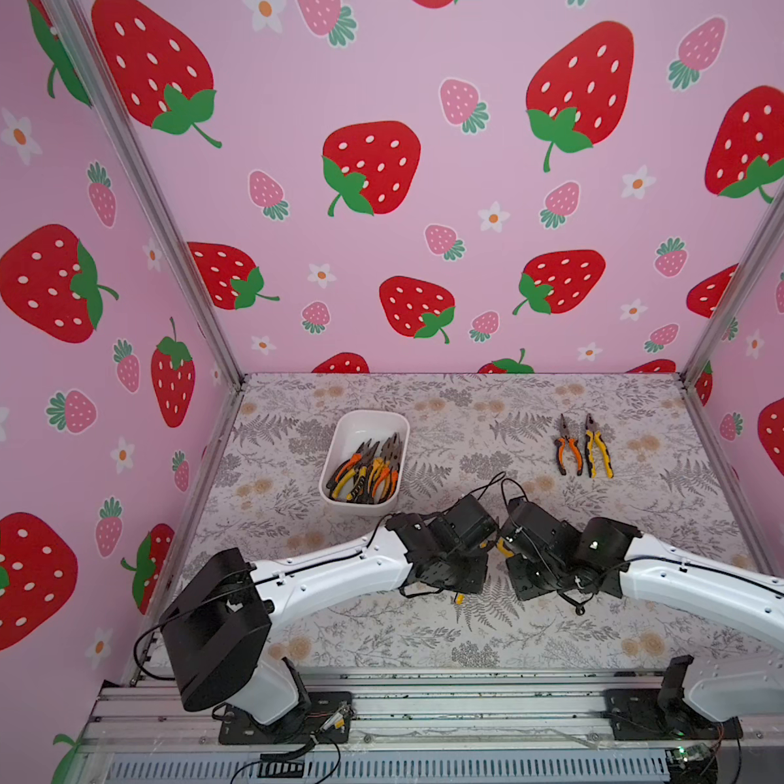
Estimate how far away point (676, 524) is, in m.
0.97
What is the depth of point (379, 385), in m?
1.22
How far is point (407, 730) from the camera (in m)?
0.75
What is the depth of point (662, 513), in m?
0.99
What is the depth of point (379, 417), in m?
1.07
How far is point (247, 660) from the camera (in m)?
0.43
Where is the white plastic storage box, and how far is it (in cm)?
(351, 429), 107.9 cm
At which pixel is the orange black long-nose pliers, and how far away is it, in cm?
(566, 438), 109.4 cm
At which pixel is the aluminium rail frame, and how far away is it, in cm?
(511, 728), 74.6 cm
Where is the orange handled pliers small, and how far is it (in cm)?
(389, 468), 101.8 cm
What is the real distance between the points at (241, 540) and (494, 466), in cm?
54.5
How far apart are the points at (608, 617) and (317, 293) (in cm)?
89.4
